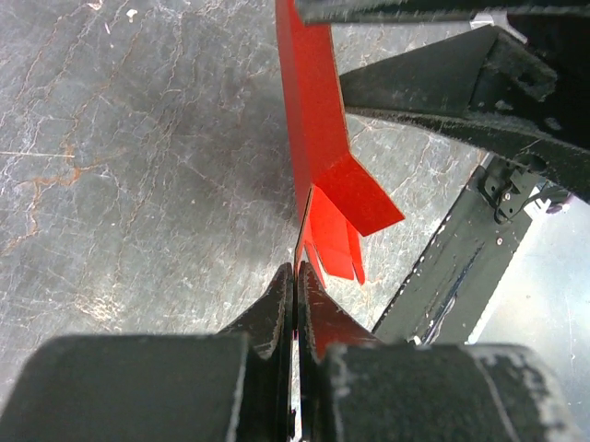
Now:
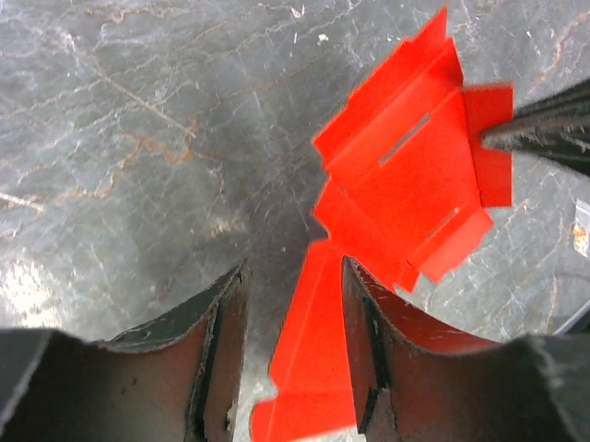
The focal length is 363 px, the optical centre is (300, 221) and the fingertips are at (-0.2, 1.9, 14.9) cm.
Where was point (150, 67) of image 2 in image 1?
[7, 124]
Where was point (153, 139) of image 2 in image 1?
[44, 175]
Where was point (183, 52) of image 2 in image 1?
[24, 97]
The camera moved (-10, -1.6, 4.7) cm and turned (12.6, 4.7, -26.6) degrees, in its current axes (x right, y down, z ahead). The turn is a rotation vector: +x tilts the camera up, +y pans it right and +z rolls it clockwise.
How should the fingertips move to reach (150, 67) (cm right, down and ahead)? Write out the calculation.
In image 1: (7, 124)
Lens distortion: small
Without the rotation = (7, 124) rotated by (-12.6, -4.7, 26.6) degrees = (37, 75)
Shift in x = 37 - 150 = -113 px
Pixels from centre = 37 - 300 = -263 px
Depth = (focal length * move right - pixels from centre * move ahead) / shift = (363 * (-10) - (-263) * 4.7) / (-113) = (-3630 - (-1236.1)) / (-113) = -2393.9 / (-113) = 21.2 cm
Right of the camera ≈ -8.9 cm
Down from the camera ≈ -9.1 cm
Offset = (right, down, depth) - fingertips = (-8.9, -9.1, 21.2) - (-0.2, 1.9, 14.9) = (-8.7, -11.0, 6.3) cm
Is that point where the fingertips would close? no
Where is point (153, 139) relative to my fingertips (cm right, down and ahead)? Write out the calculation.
In image 1: (44, 175)
Lens distortion: small
Without the rotation = (44, 175) rotated by (-12.6, -4.7, 26.6) degrees = (41, 133)
Shift in x = 41 - 153 = -112 px
Pixels from centre = 41 - 300 = -259 px
Depth = (focal length * move right - pixels from centre * move ahead) / shift = (363 * (-10) - (-259) * 4.7) / (-112) = (-3630 - (-1217.3)) / (-112) = -2412.7 / (-112) = 21.5 cm
Right of the camera = (x - centre x) * depth / focal length = (153 - 300) * 21.5 / 363 = -8.7 cm
Down from the camera = (y - centre y) * depth / focal length = (139 - 221) * 21.5 / 363 = -4.9 cm
Offset = (right, down, depth) - fingertips = (-8.7, -4.9, 21.5) - (-0.2, 1.9, 14.9) = (-8.5, -6.8, 6.6) cm
Is that point where the fingertips would close? no
